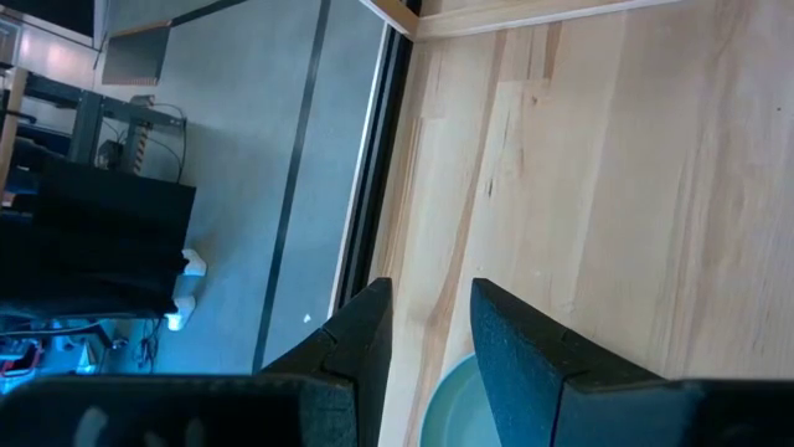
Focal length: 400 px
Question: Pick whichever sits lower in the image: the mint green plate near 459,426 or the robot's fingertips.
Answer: The mint green plate near 459,426.

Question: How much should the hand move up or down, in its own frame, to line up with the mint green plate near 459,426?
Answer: Down 19.3 centimetres.

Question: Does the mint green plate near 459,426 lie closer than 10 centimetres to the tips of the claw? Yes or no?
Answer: No.

